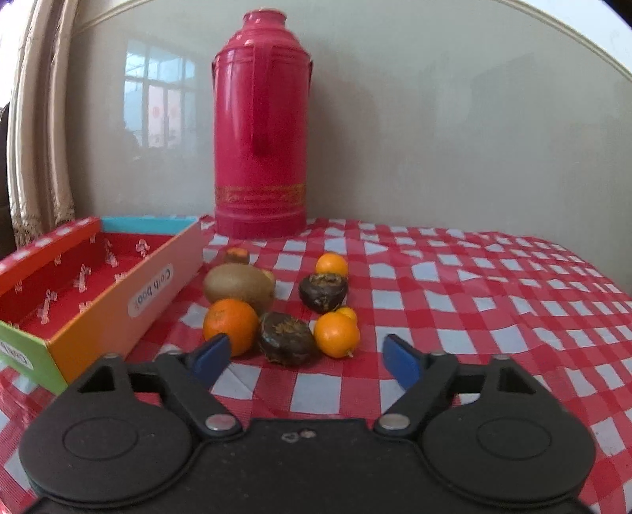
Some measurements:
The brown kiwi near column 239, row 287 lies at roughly 9 inches from the camera.
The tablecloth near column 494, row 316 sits 10 inches from the camera.
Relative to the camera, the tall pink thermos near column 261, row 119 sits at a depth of 13 inches.
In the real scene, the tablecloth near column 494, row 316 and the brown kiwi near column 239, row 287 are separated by 10 inches, point to point.
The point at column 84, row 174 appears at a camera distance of 22 inches.
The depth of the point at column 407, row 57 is 16 inches.
